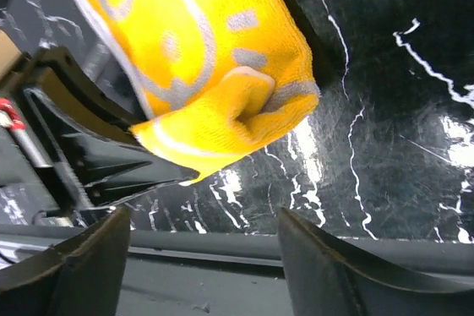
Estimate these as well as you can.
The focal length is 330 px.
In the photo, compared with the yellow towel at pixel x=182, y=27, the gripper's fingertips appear lower.
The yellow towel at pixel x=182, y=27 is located 12.2 cm from the end effector's fingertips.
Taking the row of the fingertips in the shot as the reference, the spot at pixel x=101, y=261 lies below it.
